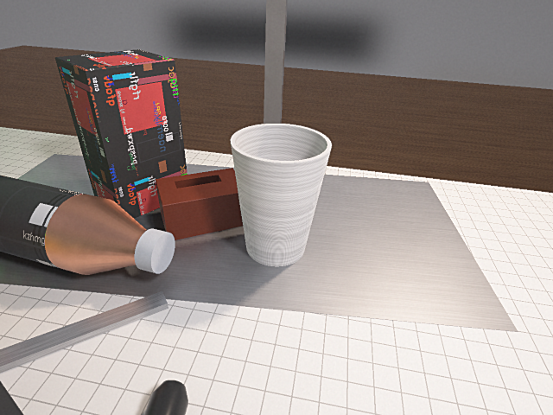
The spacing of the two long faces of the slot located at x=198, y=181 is 14 mm.
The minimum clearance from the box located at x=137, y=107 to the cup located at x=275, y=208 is 86 mm.
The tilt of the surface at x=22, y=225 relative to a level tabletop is 54°.
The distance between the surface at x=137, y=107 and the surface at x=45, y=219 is 113 mm.
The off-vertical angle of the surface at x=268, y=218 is 6°.
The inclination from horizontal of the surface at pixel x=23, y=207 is 31°.
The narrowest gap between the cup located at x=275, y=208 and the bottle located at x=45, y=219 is 54 mm.
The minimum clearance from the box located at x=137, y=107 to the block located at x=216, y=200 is 8 mm.
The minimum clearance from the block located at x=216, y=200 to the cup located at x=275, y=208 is 11 mm.
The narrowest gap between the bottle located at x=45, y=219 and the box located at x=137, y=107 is 22 mm.
